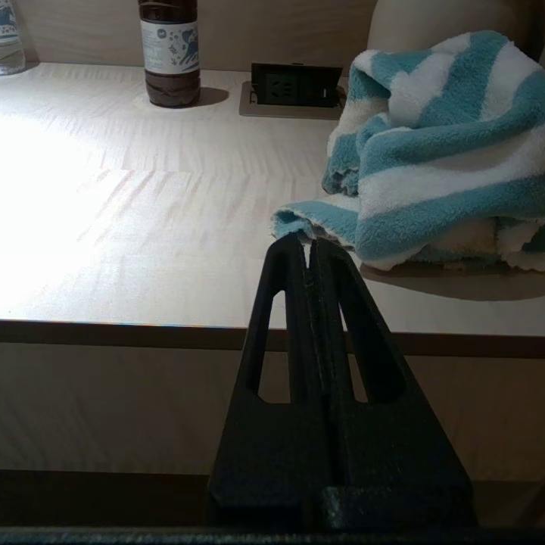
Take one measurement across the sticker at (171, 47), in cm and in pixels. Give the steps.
Physical span ≈ 6.0 cm
Opposite edges: (143, 47), (197, 47)
Apparent span = 197 - 143 = 54 px
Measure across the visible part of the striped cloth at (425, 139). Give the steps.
Physical span ≈ 15.3 cm
Opposite edges: (425, 260), (426, 50)
Apparent span = √((426 - 425)² + (260 - 50)²) = 210 px
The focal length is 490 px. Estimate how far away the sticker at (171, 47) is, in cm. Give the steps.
Distance from the camera = focal length · physical span / apparent span = 490 · 6.0 / 54 = 54.4 cm
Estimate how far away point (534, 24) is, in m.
0.403
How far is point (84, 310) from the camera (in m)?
0.300
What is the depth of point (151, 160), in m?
0.464
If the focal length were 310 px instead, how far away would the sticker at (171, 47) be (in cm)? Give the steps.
Distance from the camera = focal length · physical span / apparent span = 310 · 6.0 / 54 = 34.4 cm
